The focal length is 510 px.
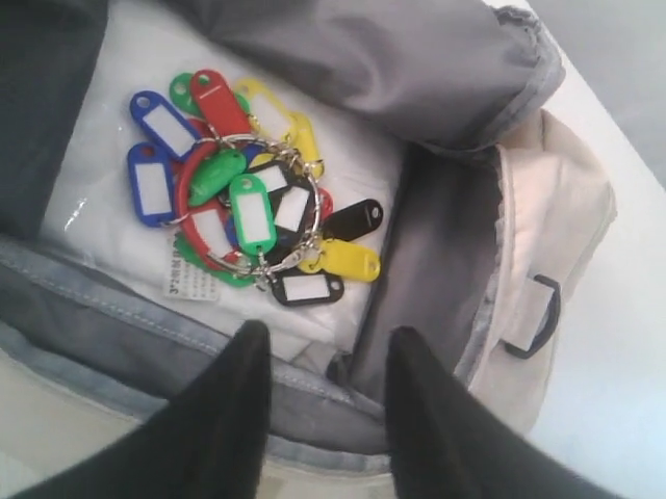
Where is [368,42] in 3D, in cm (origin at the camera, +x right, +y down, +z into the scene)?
(2.1, -10.5, 29.4)

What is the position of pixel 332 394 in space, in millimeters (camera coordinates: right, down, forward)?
(0, 80, 245)

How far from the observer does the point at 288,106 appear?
0.31 metres

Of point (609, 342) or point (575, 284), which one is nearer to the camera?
point (575, 284)

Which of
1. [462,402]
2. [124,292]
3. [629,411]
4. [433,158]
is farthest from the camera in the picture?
[629,411]

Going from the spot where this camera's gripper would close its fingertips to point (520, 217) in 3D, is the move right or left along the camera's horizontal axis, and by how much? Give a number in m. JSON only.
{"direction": "right", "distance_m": 0.101}

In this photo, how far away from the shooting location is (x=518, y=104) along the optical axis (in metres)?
0.28

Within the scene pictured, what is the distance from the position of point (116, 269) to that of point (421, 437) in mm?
202

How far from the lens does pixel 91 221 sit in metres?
0.25

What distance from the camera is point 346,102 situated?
30.3 cm

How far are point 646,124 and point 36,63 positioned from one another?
0.61 metres

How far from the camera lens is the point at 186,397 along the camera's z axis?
0.271 feet

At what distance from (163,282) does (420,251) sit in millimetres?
158

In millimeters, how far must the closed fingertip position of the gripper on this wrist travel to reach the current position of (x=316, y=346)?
176

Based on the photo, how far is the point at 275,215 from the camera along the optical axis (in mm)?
296

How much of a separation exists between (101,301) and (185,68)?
0.14 metres

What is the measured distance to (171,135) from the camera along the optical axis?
27.6 centimetres

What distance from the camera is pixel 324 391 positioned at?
0.24 meters

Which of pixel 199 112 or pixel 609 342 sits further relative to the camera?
pixel 609 342

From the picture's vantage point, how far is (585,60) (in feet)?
1.89

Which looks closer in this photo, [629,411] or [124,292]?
[124,292]

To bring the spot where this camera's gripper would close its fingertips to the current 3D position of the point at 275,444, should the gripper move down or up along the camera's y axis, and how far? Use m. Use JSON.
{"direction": "down", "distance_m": 0.064}

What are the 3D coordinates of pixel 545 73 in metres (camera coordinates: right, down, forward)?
(0.112, -0.080, 0.271)

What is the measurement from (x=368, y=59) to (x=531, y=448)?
0.25 m

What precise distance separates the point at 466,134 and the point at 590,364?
0.28 meters

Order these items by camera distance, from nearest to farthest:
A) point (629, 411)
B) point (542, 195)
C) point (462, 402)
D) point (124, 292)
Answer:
point (462, 402)
point (124, 292)
point (542, 195)
point (629, 411)

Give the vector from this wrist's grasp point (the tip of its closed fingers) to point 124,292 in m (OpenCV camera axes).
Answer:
(-0.084, -0.005, 0.091)
